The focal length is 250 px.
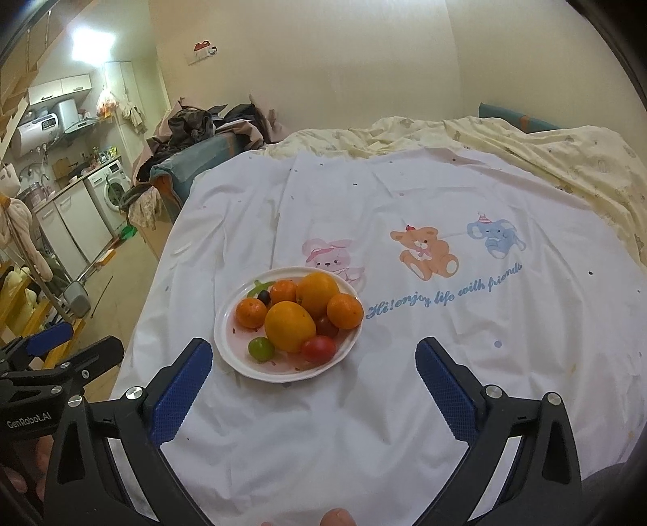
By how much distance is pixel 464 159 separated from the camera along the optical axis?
2.137 ft

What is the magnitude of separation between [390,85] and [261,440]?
5.933 feet

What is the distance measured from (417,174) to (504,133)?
619 mm

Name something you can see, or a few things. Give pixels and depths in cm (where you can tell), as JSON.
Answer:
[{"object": "pale yellow blanket", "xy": [526, 146]}, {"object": "white sheet", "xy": [404, 194], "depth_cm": 53.3}]

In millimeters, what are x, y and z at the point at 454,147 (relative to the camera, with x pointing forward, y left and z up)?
(714, -500, 434)

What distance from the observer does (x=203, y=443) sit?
0.661 feet

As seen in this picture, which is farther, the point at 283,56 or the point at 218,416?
the point at 283,56

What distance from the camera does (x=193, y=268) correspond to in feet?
1.40

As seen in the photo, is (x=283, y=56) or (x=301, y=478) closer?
(x=301, y=478)

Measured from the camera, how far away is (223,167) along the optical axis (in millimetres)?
680

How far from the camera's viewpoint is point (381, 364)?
25.3 cm

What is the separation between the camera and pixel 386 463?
16.5cm

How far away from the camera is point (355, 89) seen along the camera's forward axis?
50.28 inches

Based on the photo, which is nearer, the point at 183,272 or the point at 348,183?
the point at 183,272

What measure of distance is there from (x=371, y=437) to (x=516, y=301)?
265 mm

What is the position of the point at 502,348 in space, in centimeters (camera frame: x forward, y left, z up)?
(22.8, -22.8, -9.5)

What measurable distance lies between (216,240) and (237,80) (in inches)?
54.62

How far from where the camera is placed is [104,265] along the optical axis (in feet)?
5.65
